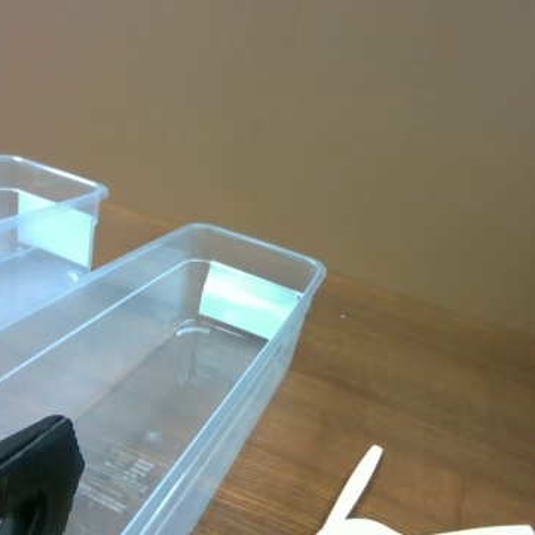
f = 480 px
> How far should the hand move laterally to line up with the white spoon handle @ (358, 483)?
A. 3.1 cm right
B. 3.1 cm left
A. 3.1 cm right
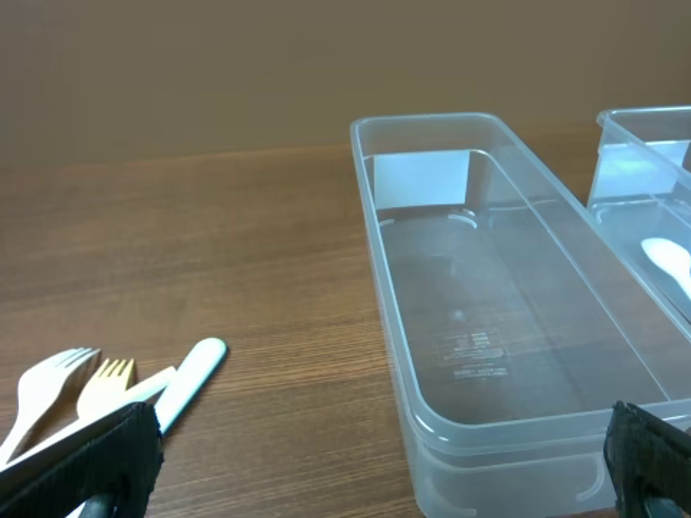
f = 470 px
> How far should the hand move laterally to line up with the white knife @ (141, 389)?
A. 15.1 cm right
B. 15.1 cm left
B. 15.1 cm left
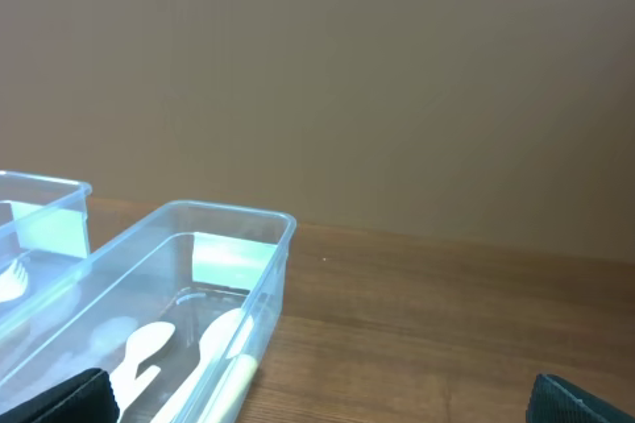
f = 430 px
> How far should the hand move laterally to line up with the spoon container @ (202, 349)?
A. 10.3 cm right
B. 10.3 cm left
B. 10.3 cm left
